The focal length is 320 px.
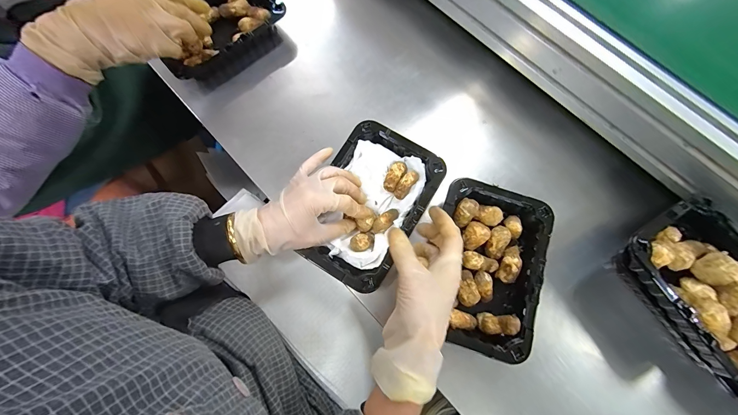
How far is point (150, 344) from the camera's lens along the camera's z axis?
229 millimetres

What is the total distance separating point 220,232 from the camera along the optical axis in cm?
33.6

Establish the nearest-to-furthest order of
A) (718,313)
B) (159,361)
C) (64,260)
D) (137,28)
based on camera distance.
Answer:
1. (159,361)
2. (64,260)
3. (718,313)
4. (137,28)

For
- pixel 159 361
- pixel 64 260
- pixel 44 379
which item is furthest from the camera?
pixel 64 260

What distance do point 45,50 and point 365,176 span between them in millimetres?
354

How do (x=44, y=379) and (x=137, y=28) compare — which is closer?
(x=44, y=379)

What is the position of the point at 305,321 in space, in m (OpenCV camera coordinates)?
(-0.082, 0.147, 0.411)

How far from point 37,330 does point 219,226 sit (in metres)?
0.16

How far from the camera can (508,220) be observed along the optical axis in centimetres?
39.5

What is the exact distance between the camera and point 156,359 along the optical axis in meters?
0.22

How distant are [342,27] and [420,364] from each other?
523mm

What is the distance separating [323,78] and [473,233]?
0.31 m

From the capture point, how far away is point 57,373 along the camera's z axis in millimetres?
177

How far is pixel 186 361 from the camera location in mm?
233

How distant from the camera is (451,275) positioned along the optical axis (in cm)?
28.1

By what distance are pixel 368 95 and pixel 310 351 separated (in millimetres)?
358

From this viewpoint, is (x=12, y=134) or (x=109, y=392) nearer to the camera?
(x=109, y=392)

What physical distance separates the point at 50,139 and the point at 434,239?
1.430 feet

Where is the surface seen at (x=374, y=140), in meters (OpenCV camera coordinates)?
(0.007, -0.085, 0.403)

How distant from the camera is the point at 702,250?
0.34m

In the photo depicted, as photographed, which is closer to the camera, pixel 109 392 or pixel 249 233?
pixel 109 392

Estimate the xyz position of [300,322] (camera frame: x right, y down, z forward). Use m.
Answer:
(-0.088, 0.149, 0.411)

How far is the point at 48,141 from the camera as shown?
0.35m
